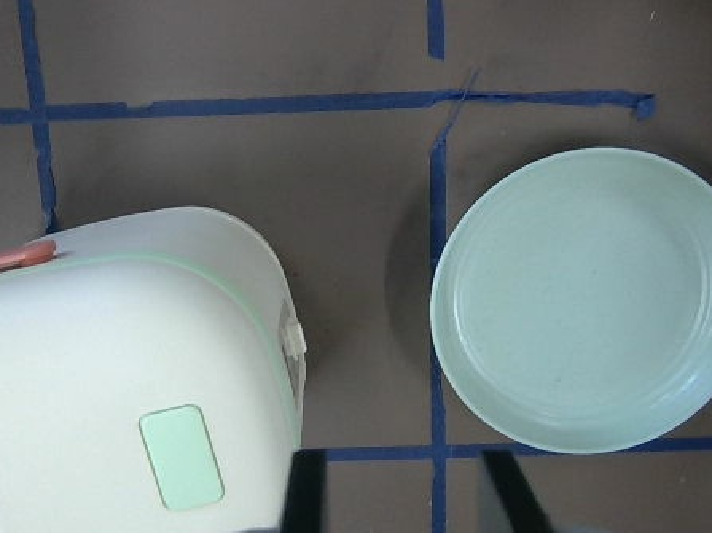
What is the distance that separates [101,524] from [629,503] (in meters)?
0.369

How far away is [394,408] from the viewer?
0.504 metres

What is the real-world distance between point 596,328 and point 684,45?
0.184 meters

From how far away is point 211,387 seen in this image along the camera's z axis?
0.302 m

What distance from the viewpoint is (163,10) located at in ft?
1.411

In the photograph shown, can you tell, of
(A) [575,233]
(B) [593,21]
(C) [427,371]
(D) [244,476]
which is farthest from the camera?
(C) [427,371]

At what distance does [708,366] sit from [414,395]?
0.189 meters

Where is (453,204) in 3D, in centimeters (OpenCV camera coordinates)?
(6.1, -3.9, 46.5)

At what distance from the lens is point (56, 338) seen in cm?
29.6

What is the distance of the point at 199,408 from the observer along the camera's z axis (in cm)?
30.2

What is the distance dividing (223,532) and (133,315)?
10.0 centimetres

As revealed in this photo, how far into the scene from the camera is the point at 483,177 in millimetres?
460

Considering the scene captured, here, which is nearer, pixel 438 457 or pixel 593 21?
pixel 593 21

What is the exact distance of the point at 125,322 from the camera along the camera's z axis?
0.970 ft

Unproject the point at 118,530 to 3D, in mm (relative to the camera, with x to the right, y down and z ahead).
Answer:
(-99, 111, 315)

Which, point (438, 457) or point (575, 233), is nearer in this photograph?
point (575, 233)

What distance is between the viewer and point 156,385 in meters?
0.299

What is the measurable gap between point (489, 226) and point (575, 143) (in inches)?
2.94

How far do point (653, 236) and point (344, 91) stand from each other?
0.213 metres

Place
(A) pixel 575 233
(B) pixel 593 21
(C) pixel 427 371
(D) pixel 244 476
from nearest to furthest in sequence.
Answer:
1. (D) pixel 244 476
2. (B) pixel 593 21
3. (A) pixel 575 233
4. (C) pixel 427 371

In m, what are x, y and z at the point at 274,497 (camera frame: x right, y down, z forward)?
(-0.034, 0.097, 0.317)

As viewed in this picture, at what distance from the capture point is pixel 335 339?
0.490m

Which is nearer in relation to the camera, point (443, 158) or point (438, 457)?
point (443, 158)
